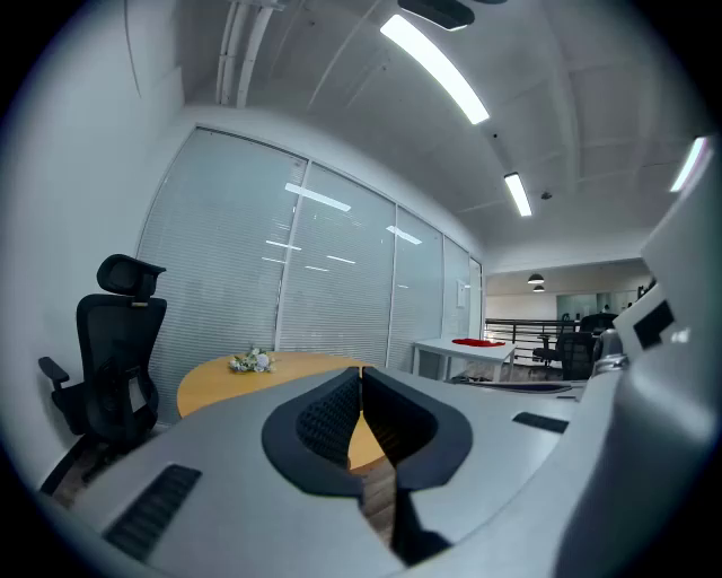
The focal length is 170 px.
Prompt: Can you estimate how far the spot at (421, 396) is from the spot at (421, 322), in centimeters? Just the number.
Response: 213.9

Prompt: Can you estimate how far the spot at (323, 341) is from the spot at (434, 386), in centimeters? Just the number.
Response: 132.7

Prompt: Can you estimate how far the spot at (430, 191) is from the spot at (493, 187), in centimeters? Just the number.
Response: 164.3

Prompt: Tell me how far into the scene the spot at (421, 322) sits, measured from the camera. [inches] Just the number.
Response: 80.0

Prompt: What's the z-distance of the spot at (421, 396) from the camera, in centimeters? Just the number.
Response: 6.7

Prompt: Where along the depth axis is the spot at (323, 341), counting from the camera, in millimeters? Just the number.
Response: 1304

